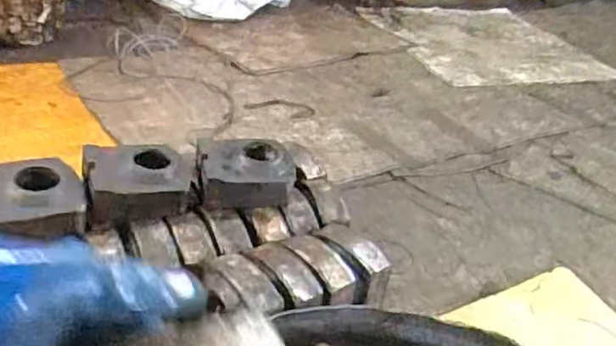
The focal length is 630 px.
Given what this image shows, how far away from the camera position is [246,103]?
2.268m

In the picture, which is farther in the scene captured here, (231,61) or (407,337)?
(231,61)

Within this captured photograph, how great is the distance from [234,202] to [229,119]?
86.2cm

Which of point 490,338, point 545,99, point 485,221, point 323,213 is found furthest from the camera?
point 545,99

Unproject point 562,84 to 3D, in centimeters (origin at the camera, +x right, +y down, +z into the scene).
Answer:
(111.1, -38.8, 275.8)

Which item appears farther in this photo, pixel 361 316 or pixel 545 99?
pixel 545 99

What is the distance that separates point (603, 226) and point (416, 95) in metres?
0.959

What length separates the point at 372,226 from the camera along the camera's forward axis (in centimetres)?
164.6

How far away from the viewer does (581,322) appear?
1385 mm

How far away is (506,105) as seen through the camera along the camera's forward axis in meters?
2.431

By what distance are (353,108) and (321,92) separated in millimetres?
165

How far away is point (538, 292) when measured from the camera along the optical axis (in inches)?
56.56

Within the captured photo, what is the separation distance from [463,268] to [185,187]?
0.719 metres

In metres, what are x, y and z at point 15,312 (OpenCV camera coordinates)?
(-0.143, 0.068, 0.309)

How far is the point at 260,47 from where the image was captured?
9.108 ft

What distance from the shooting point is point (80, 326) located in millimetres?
320

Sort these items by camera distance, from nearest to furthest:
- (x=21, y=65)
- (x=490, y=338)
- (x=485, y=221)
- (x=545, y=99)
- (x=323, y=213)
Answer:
(x=490, y=338) < (x=323, y=213) < (x=485, y=221) < (x=21, y=65) < (x=545, y=99)

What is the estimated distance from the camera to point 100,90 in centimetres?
219.0

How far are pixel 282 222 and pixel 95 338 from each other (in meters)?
0.963

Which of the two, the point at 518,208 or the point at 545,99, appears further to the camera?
the point at 545,99

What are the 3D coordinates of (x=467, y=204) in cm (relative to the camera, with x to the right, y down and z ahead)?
(44.6, 8.9, 176.0)

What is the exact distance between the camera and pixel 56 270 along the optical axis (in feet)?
1.028

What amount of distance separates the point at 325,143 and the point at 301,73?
22.16 inches
